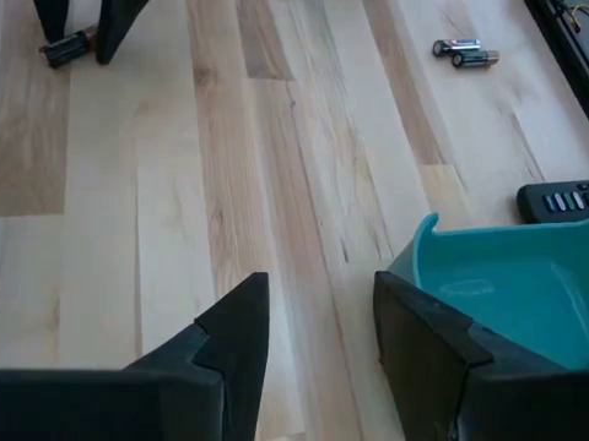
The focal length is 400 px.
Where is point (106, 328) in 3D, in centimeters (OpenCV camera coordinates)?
(-10.7, 6.2, 22.1)

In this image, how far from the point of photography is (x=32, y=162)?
24.8cm

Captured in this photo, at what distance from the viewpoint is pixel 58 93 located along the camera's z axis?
273 millimetres

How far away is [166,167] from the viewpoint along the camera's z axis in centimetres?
27.2

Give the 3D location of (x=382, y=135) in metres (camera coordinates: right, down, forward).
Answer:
(0.074, -0.072, 0.336)

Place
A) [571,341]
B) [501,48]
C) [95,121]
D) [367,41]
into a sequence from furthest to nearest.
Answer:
[501,48] → [367,41] → [571,341] → [95,121]

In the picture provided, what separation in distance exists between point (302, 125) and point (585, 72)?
32.8cm

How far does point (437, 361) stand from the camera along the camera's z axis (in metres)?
0.068

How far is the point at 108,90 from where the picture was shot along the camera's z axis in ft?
0.935

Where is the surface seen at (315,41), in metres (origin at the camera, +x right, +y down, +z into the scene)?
(0.020, -0.164, 0.362)

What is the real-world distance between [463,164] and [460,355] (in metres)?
0.317

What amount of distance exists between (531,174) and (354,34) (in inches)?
8.25

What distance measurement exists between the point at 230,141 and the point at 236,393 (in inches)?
9.70

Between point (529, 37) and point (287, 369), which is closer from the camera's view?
point (287, 369)

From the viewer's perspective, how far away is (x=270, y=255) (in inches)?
10.46

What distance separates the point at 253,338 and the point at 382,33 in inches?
15.20

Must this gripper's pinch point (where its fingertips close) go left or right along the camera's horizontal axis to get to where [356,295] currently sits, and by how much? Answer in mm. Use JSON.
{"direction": "right", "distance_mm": 35}

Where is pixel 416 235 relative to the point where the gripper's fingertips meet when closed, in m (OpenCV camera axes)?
(0.057, -0.011, 0.102)

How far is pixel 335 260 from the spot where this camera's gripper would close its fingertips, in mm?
169

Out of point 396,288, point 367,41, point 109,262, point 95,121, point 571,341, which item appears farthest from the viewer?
point 367,41

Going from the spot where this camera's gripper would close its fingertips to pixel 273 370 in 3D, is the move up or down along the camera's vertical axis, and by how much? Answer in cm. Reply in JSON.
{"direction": "down", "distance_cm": 7.1}

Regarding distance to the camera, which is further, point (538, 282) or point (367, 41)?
point (367, 41)

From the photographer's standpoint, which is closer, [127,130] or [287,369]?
[287,369]

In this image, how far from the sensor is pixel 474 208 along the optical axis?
0.330 m

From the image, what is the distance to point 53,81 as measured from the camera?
0.276 m

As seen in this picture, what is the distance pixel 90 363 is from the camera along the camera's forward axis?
0.694 ft

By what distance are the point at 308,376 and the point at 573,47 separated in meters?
0.454
